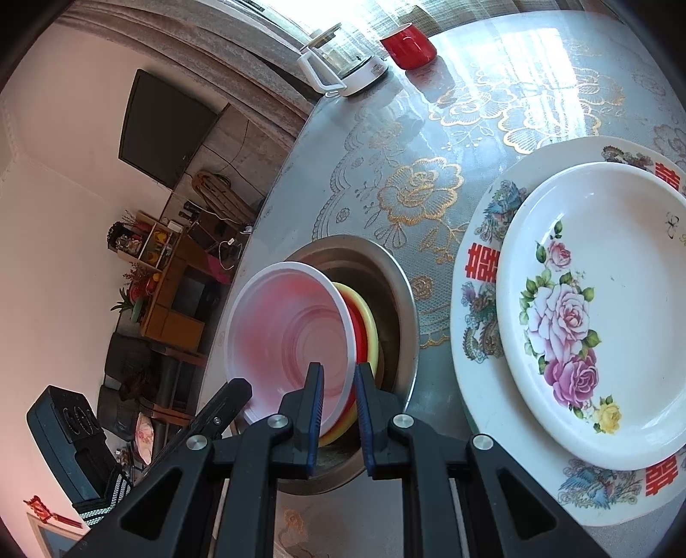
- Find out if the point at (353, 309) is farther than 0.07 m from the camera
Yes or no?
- yes
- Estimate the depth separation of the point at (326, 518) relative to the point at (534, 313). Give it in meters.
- 0.045 m
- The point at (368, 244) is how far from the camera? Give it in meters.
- 0.158 m
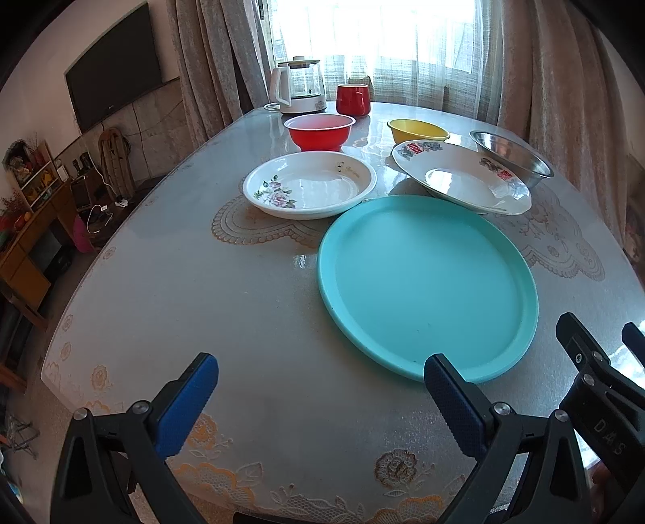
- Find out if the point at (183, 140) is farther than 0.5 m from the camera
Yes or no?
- yes
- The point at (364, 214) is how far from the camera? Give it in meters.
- 0.238 m
